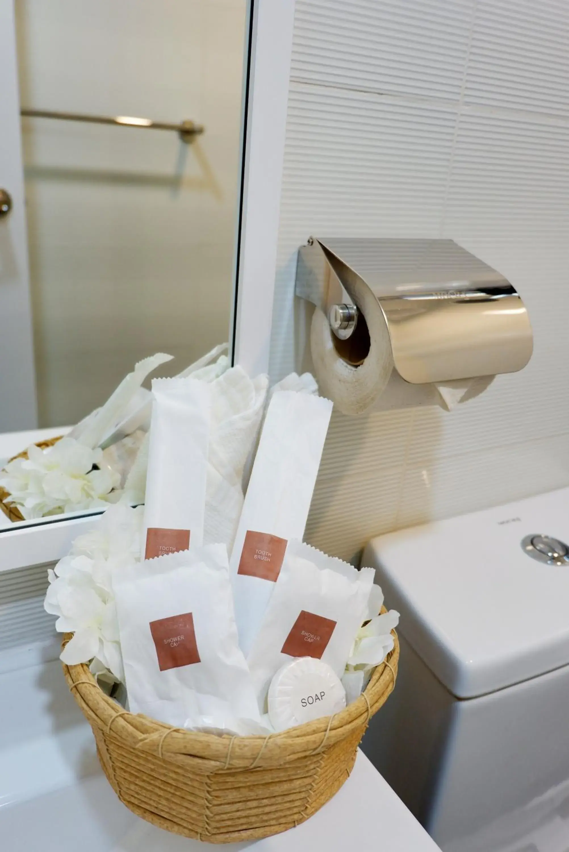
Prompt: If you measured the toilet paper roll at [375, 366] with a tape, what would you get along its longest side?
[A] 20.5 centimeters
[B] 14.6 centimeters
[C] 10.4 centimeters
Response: C

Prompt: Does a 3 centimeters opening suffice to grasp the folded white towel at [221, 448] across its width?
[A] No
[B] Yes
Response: A

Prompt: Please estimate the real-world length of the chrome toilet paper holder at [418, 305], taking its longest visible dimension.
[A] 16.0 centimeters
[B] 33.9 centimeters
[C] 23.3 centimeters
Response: A

